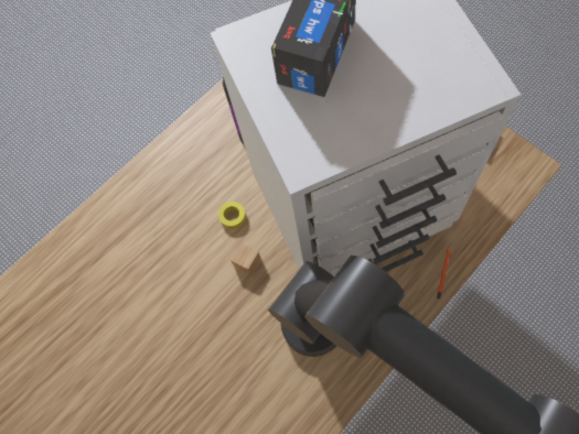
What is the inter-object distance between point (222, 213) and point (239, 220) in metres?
0.039

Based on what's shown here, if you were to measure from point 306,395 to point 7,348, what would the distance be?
56.0 centimetres

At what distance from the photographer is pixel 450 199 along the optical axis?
0.998 meters

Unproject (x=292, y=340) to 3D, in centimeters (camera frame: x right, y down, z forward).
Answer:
(0.6, 22.4, 105.8)

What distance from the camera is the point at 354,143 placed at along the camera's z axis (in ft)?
2.448

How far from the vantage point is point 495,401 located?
681mm

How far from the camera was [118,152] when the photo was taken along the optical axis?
7.607ft

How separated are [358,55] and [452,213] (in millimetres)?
409

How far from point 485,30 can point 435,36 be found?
1807mm

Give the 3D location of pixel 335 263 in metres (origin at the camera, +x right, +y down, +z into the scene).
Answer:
(0.081, 0.082, 1.020)

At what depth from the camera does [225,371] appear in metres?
1.082

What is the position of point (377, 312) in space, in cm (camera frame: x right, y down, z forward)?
(10.8, 11.7, 71.2)

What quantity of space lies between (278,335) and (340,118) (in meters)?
0.493

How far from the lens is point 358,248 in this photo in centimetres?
100.0

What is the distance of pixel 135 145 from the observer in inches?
91.51

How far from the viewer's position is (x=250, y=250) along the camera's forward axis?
3.696ft

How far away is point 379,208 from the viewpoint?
33.48 inches
